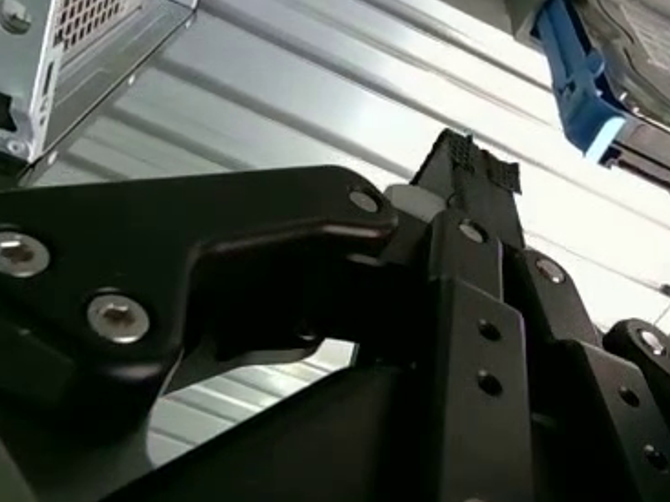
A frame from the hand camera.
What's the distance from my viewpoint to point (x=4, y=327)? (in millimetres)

71

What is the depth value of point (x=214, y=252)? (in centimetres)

9.1

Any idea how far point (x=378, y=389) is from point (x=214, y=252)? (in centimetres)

2.6

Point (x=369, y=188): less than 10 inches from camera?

yes

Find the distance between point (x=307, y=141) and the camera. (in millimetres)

393

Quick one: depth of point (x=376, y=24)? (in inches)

13.8

